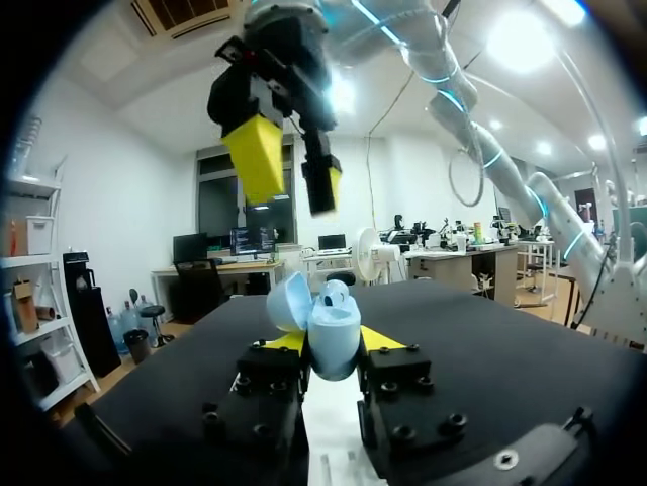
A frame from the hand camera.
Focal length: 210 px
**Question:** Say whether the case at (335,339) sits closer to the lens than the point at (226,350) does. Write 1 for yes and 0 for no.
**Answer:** 1

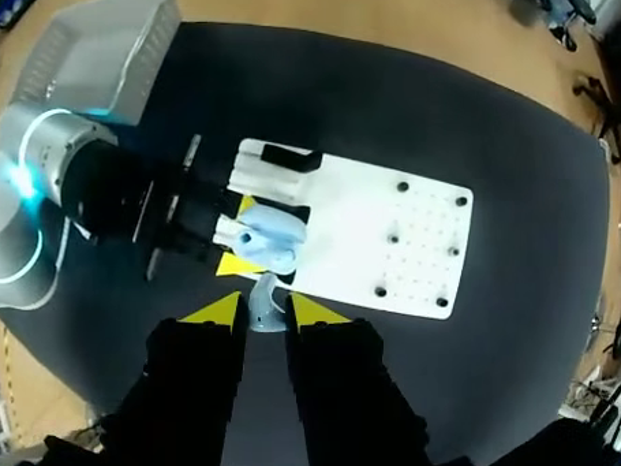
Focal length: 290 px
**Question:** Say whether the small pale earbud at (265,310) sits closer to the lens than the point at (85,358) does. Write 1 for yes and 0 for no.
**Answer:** 1

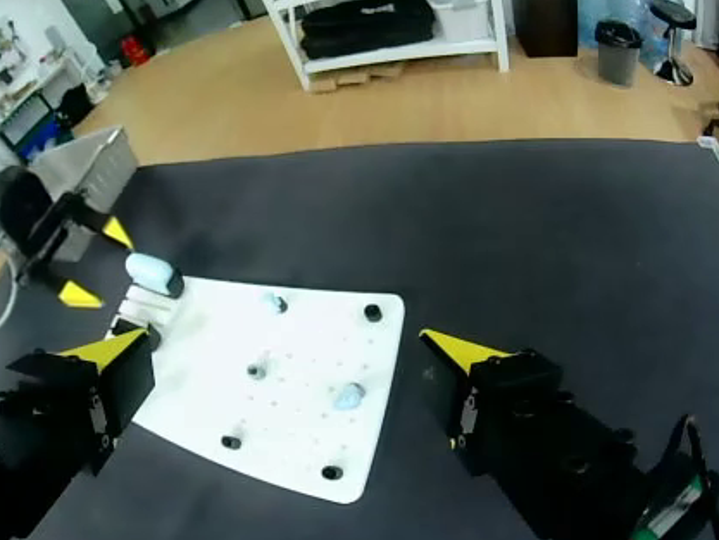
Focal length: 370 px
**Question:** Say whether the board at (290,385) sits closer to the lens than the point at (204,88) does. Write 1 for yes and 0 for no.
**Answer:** 1

